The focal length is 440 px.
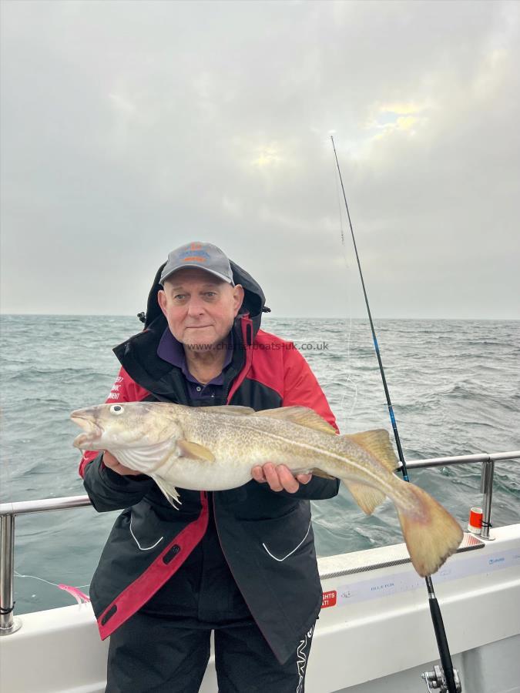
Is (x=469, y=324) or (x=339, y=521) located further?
(x=469, y=324)

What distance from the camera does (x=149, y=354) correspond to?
239cm

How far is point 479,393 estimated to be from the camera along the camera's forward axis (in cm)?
1437

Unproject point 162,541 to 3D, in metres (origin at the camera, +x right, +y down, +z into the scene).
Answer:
(-0.47, 0.94, 2.11)

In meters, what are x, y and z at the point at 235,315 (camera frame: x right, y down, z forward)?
(-0.15, -0.19, 2.62)

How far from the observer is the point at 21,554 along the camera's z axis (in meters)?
5.45

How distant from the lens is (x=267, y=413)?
2164mm

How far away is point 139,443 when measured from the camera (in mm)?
1947

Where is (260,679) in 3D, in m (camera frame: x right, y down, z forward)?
(0.00, 1.58, 2.06)

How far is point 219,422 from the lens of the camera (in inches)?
82.0

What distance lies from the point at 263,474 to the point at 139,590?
0.80 m

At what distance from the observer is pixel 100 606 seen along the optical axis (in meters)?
2.08

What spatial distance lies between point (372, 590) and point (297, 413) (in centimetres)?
174

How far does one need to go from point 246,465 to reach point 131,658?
1085mm

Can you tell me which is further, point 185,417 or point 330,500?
point 330,500

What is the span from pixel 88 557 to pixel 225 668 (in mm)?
3900

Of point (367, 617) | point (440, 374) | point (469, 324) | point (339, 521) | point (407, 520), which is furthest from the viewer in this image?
point (469, 324)

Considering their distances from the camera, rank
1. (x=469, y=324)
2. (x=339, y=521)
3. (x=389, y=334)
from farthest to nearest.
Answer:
(x=469, y=324) → (x=389, y=334) → (x=339, y=521)

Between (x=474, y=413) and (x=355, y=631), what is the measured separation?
10978mm

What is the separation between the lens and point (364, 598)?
3.04 metres

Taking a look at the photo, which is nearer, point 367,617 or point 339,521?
point 367,617

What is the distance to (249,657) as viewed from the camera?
83.0 inches

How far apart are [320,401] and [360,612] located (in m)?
1.70
